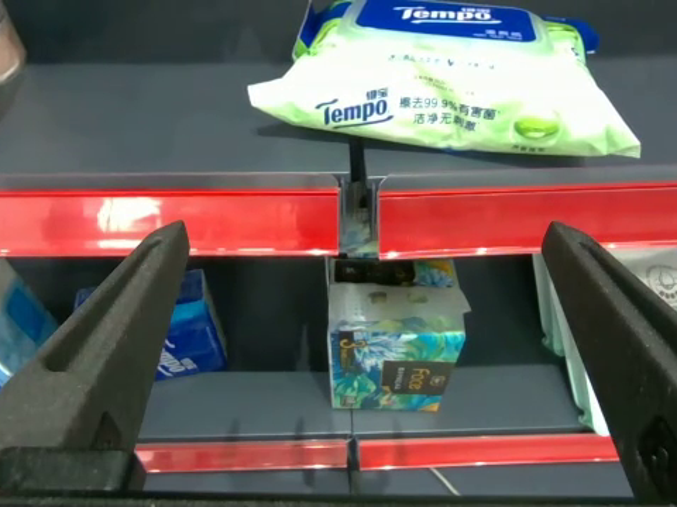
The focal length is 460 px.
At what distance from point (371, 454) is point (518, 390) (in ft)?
0.711

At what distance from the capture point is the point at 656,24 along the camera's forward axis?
38.5 cm

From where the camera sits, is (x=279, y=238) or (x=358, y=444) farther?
(x=358, y=444)

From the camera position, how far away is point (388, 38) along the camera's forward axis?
0.247 meters

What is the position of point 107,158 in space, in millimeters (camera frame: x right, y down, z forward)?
(-138, -57, 272)

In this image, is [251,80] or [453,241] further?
[251,80]

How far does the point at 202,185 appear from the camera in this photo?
0.861 feet

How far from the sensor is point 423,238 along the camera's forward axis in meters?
0.271

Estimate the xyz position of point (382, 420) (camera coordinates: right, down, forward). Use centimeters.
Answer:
(5.8, 21.9, 60.5)

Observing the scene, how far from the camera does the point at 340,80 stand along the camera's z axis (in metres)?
0.253

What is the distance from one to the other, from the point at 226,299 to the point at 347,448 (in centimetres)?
28.2

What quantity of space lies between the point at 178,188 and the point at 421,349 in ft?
1.023

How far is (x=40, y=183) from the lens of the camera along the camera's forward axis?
0.261 m

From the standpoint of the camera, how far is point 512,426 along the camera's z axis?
0.603 meters

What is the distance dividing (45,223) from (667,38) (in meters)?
0.471

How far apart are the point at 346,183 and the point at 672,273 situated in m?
0.533

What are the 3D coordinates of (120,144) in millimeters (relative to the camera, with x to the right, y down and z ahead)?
(-135, -68, 281)

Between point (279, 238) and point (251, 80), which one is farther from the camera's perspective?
point (251, 80)

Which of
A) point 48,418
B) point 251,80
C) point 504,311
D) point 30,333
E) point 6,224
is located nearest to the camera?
point 48,418

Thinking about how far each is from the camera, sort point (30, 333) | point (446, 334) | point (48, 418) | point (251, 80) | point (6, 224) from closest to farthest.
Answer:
point (48, 418) → point (6, 224) → point (251, 80) → point (446, 334) → point (30, 333)

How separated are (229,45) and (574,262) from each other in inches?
13.23

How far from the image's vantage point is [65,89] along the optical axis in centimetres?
32.0

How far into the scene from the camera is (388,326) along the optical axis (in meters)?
0.457
